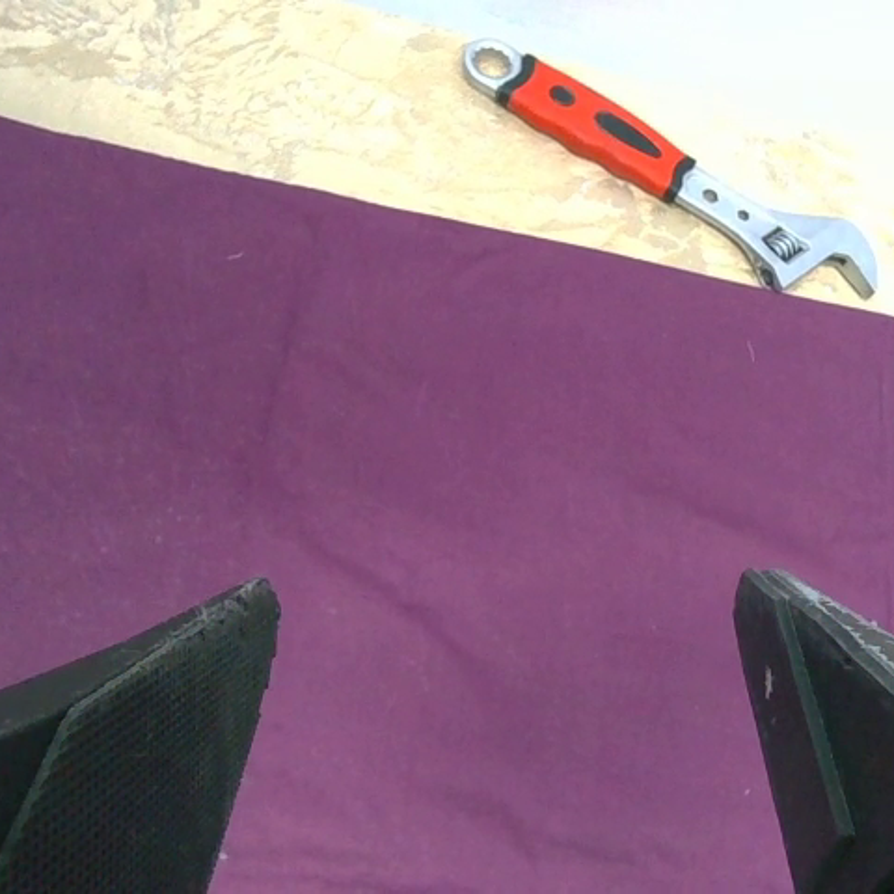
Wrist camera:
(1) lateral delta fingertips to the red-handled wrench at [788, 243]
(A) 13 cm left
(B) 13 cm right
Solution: (B)
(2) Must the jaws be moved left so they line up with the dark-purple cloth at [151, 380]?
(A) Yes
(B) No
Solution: (A)
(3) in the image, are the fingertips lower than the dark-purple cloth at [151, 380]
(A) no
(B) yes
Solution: (B)
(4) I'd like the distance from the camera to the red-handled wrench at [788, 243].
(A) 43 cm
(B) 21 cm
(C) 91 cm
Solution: (A)
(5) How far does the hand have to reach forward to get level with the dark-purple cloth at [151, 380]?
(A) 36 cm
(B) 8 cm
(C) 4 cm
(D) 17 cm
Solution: (D)
